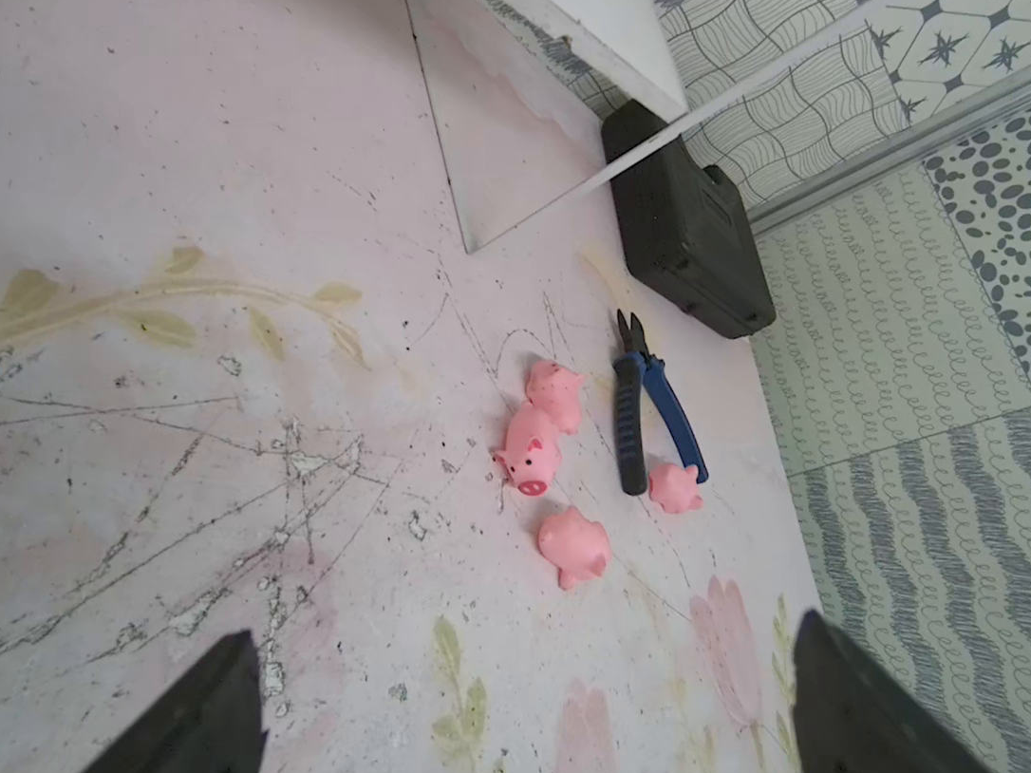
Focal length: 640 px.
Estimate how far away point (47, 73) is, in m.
0.25
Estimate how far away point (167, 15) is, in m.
0.30
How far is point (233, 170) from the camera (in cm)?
29.8
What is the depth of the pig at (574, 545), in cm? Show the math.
Physical span ≈ 4.0 cm
Edge pixels: (559, 512), (589, 578)
Span in the image = √((589 − 559)² + (578 − 512)²) = 72 px
Distance from the camera = focal length × physical span / span in the image = 640 × 4.0 / 72 = 35.6 cm
